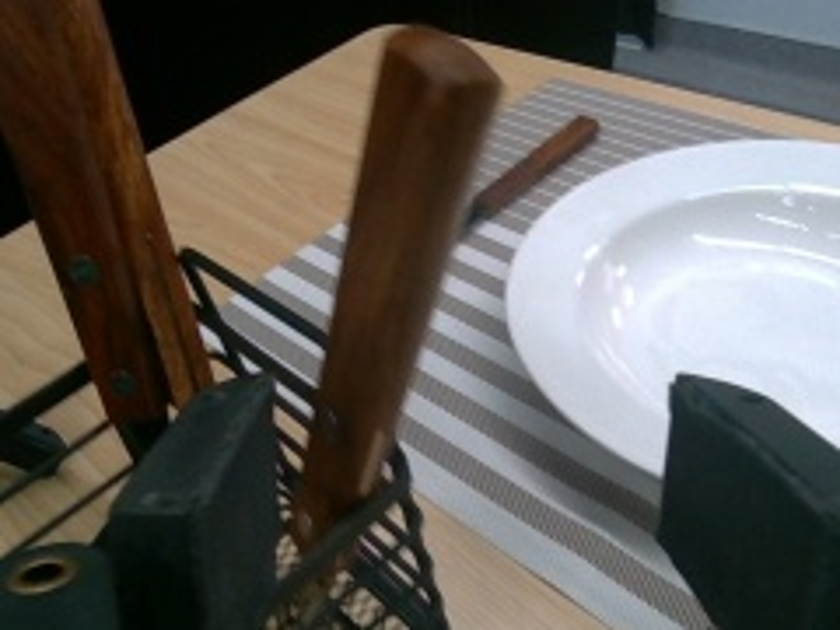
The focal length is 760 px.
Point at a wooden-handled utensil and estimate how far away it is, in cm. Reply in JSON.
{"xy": [26, 8], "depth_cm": 13.4}
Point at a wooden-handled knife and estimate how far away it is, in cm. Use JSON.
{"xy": [439, 82], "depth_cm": 8.5}
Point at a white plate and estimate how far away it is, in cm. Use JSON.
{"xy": [820, 274], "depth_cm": 32.5}
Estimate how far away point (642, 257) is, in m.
0.340
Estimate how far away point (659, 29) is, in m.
1.893
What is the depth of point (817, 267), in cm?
32.8
